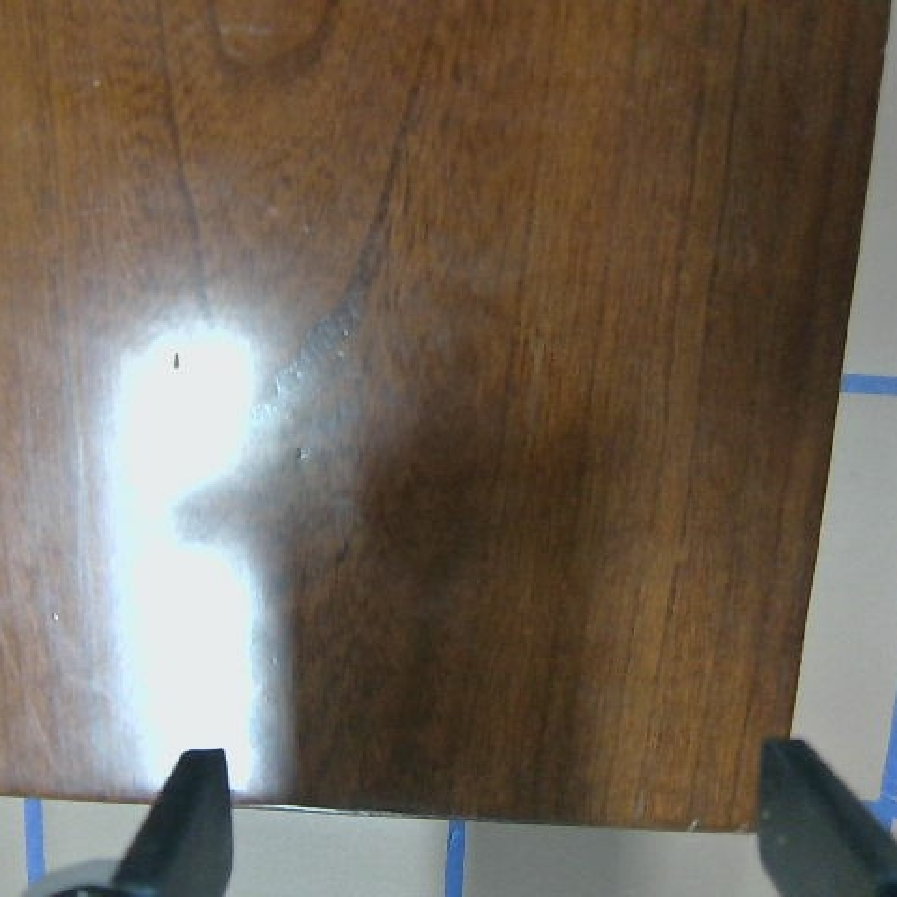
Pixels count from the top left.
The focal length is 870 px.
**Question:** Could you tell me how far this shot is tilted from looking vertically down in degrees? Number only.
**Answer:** 11

